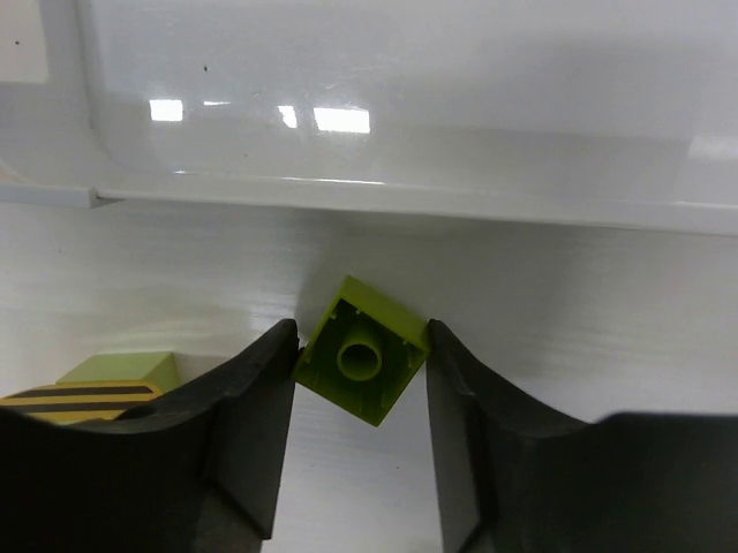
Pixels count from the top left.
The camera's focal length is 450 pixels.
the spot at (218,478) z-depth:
0.08 m.
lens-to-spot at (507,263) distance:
0.14 m.
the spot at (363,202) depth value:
0.14 m.
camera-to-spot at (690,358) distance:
0.15 m.
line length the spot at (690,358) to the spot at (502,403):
0.10 m.
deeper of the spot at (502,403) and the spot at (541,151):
The spot at (541,151).
